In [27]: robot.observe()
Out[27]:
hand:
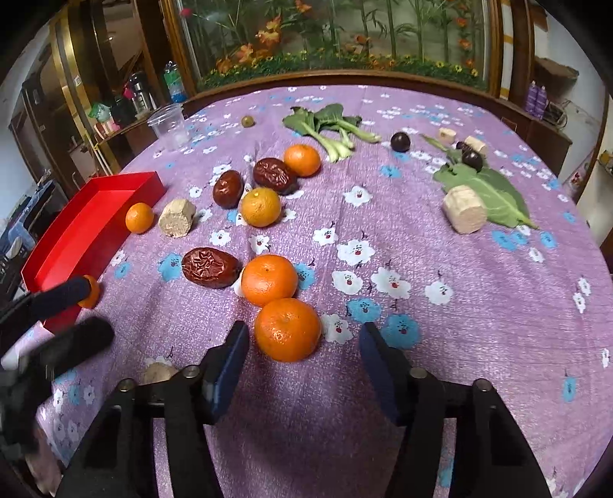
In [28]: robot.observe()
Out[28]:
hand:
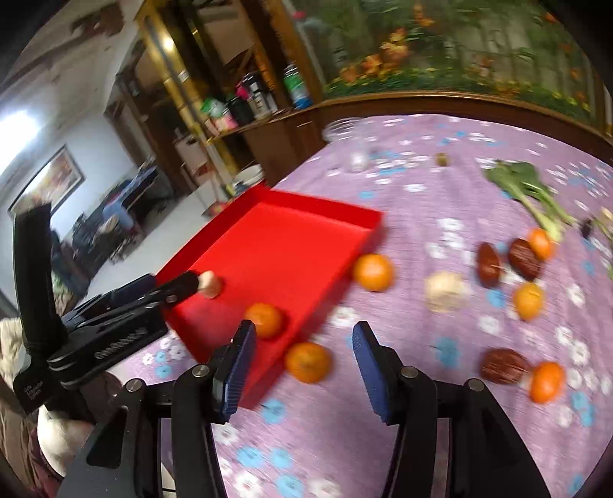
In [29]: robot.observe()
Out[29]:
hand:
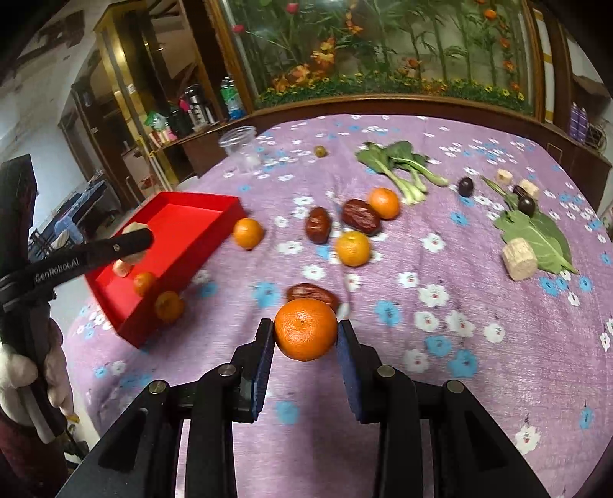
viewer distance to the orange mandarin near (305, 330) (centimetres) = 10.7
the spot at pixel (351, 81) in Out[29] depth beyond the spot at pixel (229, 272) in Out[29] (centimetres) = 75.5
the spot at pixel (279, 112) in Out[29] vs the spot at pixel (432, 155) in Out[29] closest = spot at pixel (432, 155) in Out[29]
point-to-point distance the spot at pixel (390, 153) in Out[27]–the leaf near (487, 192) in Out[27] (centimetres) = 12.3
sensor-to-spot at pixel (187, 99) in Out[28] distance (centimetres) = 155.3
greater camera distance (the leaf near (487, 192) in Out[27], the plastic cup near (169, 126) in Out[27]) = plastic cup
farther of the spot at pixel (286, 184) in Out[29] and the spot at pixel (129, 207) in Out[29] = spot at pixel (129, 207) in Out[29]
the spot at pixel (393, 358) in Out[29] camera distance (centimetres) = 15.1
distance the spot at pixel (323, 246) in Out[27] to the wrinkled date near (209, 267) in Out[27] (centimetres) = 8.3
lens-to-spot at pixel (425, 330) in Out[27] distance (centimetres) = 12.4
